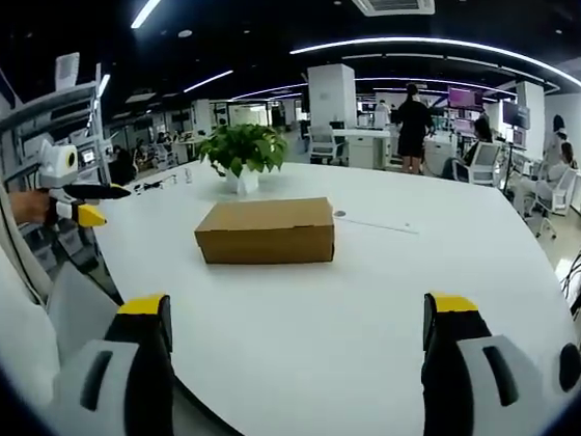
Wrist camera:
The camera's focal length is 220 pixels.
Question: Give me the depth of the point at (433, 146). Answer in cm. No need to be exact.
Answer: 240 cm

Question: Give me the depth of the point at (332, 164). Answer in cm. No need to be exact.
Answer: 360 cm

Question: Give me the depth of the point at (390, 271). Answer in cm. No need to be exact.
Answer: 41 cm

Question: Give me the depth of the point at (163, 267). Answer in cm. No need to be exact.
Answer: 47 cm

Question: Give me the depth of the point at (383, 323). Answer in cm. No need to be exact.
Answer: 30 cm

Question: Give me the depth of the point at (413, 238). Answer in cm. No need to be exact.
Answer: 50 cm

